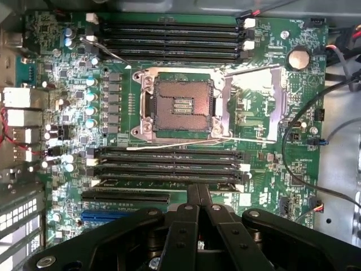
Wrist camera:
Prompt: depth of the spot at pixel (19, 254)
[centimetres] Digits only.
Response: 20.1

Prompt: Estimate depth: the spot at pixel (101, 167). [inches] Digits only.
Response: 8.7

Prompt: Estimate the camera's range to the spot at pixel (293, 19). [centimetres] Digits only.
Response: 21.8

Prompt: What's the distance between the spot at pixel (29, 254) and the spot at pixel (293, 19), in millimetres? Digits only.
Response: 347

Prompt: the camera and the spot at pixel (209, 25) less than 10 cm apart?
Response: No

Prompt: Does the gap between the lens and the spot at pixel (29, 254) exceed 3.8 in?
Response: Yes

